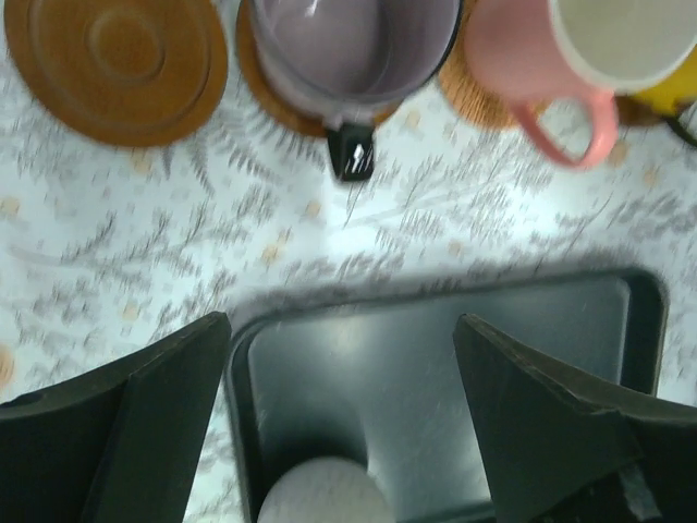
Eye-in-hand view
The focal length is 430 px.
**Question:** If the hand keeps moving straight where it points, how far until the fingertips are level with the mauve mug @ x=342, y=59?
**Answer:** 17.2 cm.

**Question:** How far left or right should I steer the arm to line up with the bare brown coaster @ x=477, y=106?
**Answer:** 8.8 cm right.

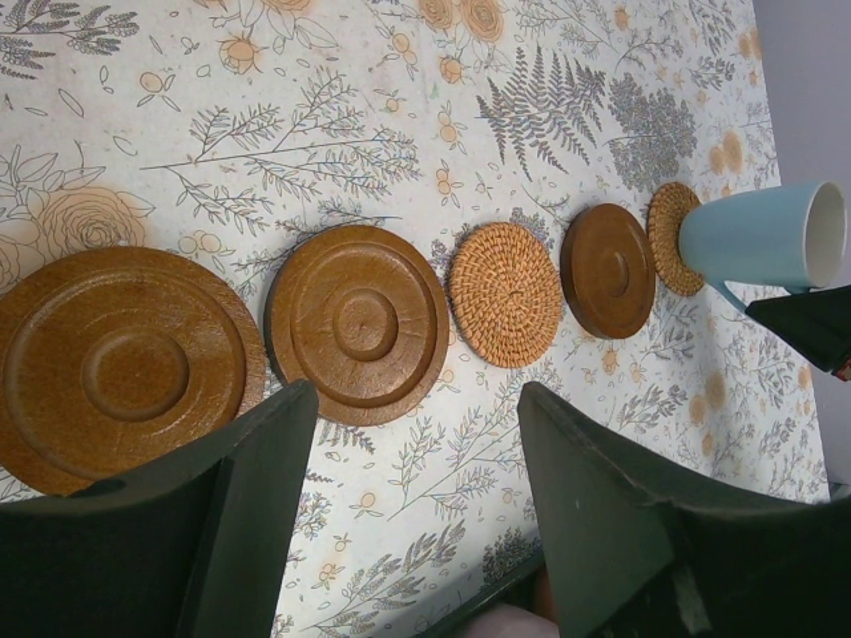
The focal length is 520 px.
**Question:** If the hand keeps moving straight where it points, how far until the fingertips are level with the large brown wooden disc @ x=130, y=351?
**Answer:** 5.1 cm.

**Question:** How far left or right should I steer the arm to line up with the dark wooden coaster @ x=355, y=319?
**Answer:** 3.6 cm left.

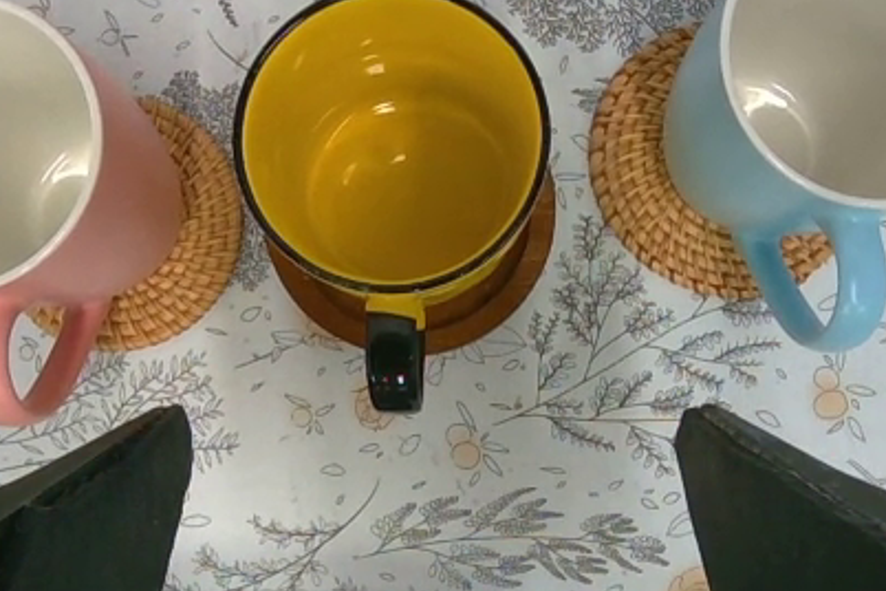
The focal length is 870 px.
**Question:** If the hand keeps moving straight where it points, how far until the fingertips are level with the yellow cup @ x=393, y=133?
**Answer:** 18.0 cm.

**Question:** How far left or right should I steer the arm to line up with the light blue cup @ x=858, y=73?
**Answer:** 13.8 cm right.

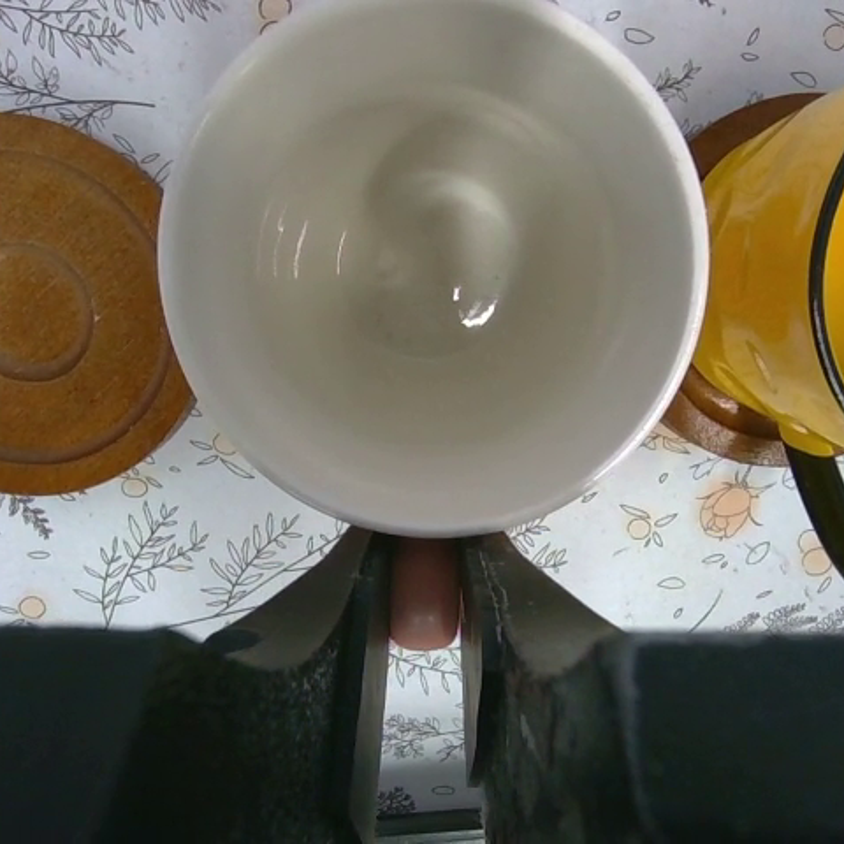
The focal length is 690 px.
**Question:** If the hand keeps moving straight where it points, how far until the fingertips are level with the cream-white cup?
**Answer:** 4.2 cm.

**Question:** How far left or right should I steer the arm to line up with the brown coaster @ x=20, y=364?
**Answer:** 12.3 cm left.

